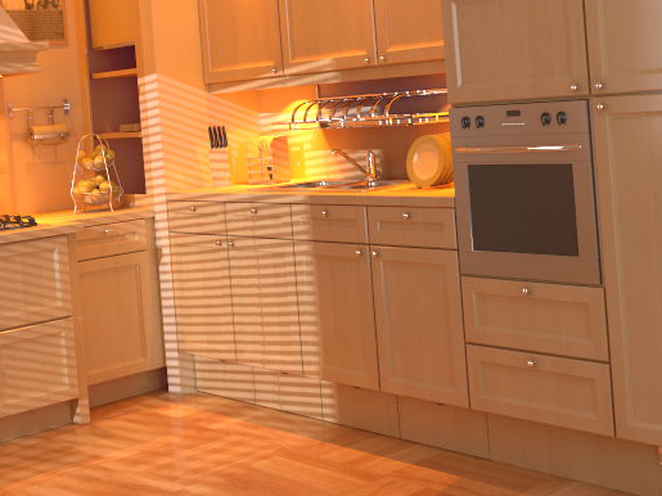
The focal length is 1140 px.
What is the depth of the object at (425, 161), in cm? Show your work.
Endpoints: (427, 135), (427, 187)
Actual span ≈ 20.2 cm
Apparent span = 187 − 135 = 52 px
Depth = focal length × actual span ÷ apparent span = 1140 × 20.2 ÷ 52 = 442.8 cm
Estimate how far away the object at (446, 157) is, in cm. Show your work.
Endpoints: (443, 133), (441, 185)
Actual span ≈ 20.1 cm
Apparent span = √((443 − 441)² + (185 − 133)²) = 52 px
Depth = focal length × actual span ÷ apparent span = 1140 × 20.1 ÷ 52 = 440.7 cm
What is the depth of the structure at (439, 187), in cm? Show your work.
Endpoints: (409, 188), (454, 184)
Actual span ≈ 17.6 cm
Apparent span = √((454 − 409)² + (188 − 184)²) = 45 px
Depth = focal length × actual span ÷ apparent span = 1140 × 17.6 ÷ 45 = 445.9 cm
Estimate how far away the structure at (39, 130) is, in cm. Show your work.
Endpoints: (7, 116), (68, 116)
Actual span ≈ 30.1 cm
Apparent span = 68 − 7 = 61 px
Depth = focal length × actual span ÷ apparent span = 1140 × 30.1 ÷ 61 = 562.5 cm
